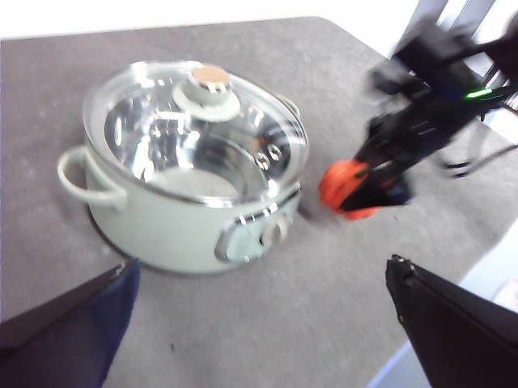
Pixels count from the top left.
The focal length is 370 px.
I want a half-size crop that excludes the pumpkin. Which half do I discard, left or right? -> right
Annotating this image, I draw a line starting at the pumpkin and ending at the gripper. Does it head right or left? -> left
